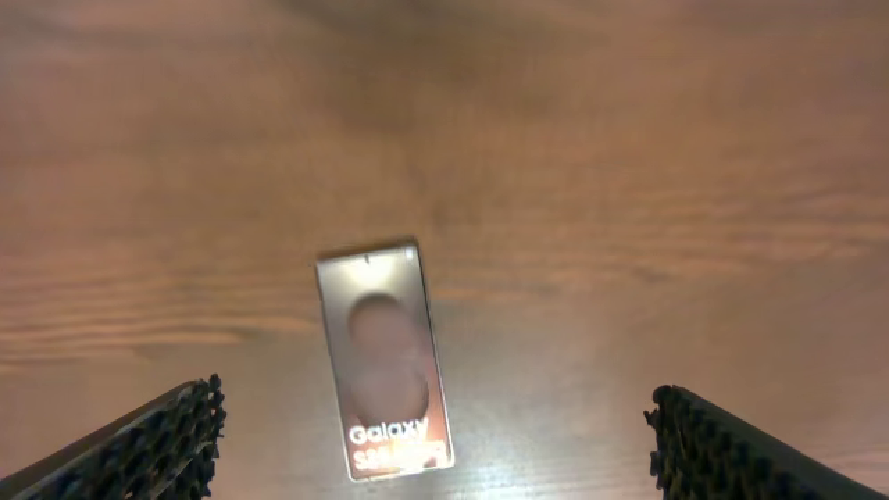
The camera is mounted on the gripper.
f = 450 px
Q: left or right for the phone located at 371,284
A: Left
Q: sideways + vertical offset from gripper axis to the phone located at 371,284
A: 56 mm to the left, 96 mm down
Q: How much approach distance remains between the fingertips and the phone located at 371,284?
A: Around 217 mm
